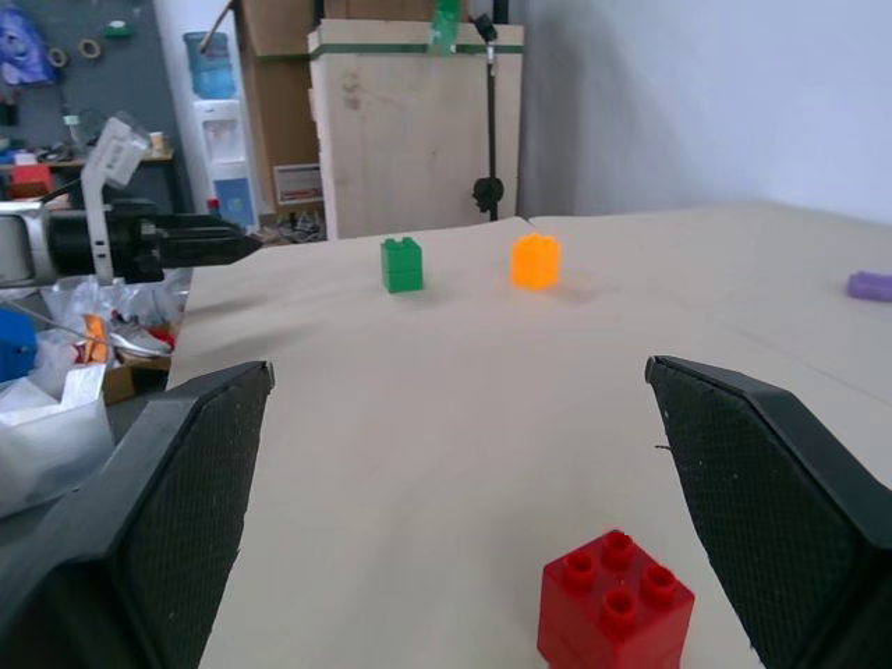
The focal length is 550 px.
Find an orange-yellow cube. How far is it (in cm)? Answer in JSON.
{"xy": [537, 254], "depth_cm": 48.8}
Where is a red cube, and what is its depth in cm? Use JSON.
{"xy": [618, 609], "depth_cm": 15.7}
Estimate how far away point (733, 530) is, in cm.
7.6
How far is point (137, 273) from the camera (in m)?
0.395
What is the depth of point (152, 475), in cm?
6.1
